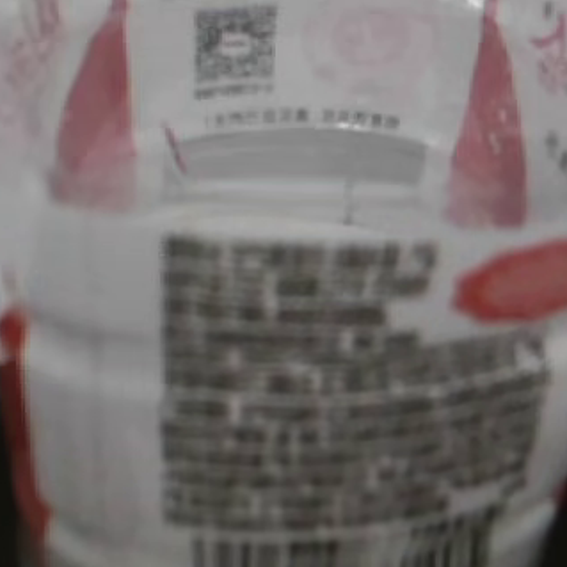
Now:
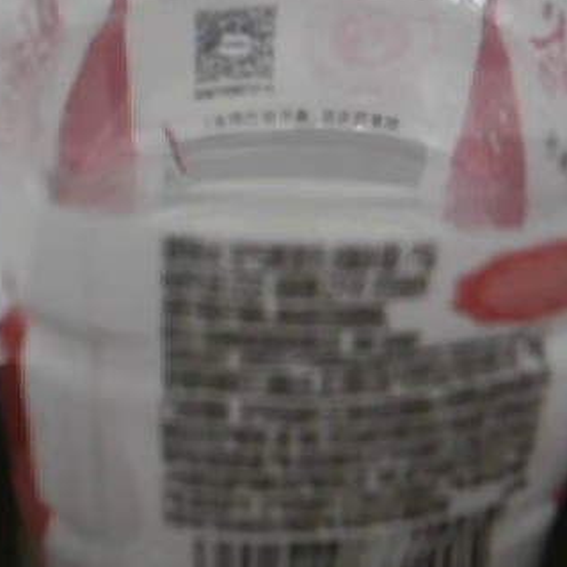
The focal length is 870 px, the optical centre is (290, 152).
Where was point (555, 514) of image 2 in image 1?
on the gripper
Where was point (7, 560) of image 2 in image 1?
on the gripper
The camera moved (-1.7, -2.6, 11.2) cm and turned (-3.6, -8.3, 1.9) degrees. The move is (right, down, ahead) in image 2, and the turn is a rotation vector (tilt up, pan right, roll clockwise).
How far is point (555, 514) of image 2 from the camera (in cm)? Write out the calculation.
Match in image 1: it moves with the camera, so can't triangulate
Depth by eye ≈ 9.4 cm
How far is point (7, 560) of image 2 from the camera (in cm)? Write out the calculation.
Match in image 1: it moves with the camera, so can't triangulate
Depth by eye ≈ 8.7 cm
